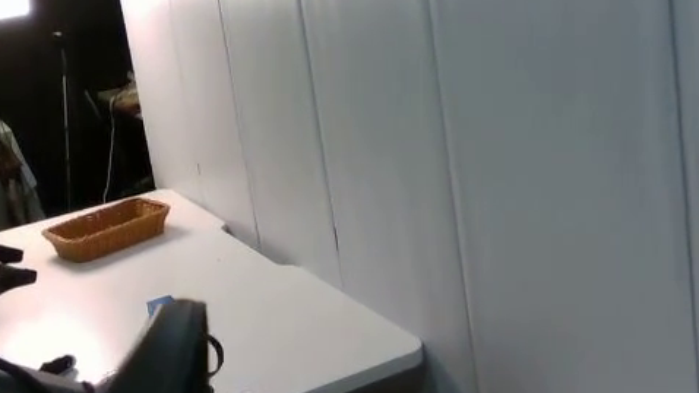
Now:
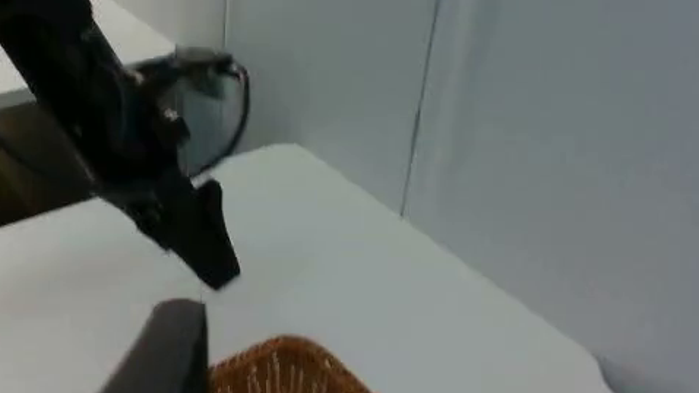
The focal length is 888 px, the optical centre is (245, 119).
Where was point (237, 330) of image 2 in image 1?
out of view
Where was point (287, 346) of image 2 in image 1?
out of view
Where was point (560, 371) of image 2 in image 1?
out of view
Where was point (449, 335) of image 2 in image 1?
out of view
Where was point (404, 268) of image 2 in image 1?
out of view
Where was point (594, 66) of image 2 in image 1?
out of view
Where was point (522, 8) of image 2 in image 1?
out of view
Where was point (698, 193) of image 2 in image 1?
out of view
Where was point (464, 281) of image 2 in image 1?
out of view
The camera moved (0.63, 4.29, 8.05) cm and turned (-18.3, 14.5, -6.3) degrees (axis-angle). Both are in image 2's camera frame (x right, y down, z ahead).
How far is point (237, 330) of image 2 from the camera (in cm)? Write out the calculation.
Match in image 1: out of view, so can't triangulate
Estimated depth: about 83.8 cm
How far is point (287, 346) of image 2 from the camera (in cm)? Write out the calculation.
Match in image 1: out of view, so can't triangulate
Estimated depth: about 74.2 cm
